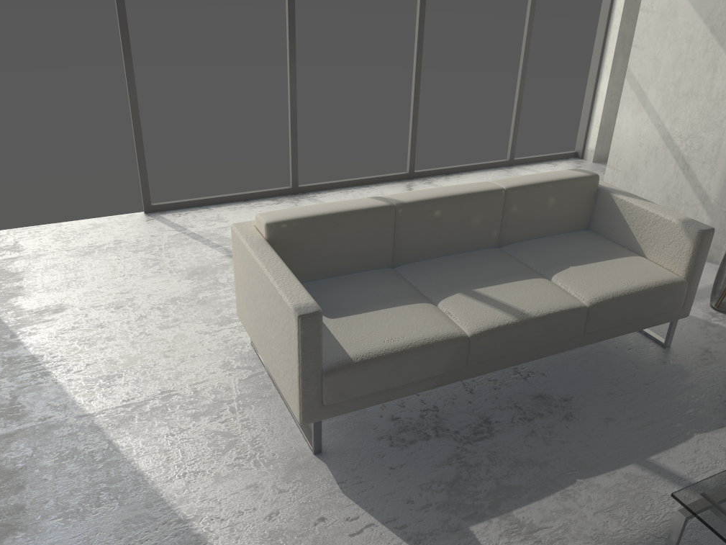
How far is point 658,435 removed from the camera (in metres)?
2.41

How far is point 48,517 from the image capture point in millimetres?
1986

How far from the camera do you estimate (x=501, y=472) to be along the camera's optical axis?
221 cm

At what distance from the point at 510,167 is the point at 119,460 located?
4061mm

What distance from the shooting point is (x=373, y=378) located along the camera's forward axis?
2189 millimetres

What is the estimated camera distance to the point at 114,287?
10.8 feet

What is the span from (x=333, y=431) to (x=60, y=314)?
1.55 metres

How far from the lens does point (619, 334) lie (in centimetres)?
272

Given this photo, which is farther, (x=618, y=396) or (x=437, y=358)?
(x=618, y=396)

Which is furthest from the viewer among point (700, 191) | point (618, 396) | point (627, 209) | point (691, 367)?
point (700, 191)

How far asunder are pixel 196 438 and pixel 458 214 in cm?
143

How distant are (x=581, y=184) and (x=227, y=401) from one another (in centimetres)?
192

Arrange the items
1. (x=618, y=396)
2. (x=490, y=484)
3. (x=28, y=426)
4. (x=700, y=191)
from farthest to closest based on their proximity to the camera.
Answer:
(x=700, y=191), (x=618, y=396), (x=28, y=426), (x=490, y=484)

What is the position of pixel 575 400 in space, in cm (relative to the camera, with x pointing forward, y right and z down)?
(258, 86, 52)

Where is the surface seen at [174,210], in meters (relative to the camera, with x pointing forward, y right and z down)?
(4.27, -1.26, -0.41)

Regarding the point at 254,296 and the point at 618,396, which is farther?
the point at 618,396

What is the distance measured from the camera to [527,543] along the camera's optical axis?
195 centimetres

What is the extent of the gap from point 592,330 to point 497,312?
1.51 feet

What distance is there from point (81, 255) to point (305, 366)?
215 centimetres

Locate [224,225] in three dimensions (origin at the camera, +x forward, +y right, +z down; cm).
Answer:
(407, -89, -30)

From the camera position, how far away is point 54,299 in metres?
3.18

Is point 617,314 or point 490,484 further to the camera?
point 617,314

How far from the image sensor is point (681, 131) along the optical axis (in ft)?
12.6
